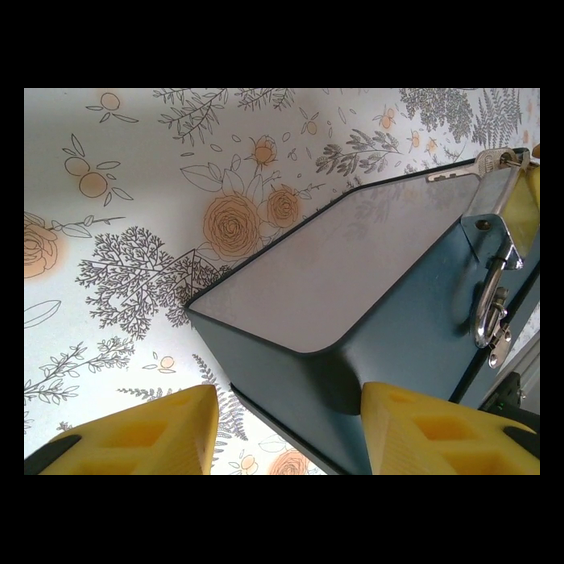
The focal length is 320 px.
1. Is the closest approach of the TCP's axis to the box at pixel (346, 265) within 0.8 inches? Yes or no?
no
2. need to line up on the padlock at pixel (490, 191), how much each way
2.9 inches to the right, 2.0 inches up
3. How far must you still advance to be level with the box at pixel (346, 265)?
approx. 1.9 inches
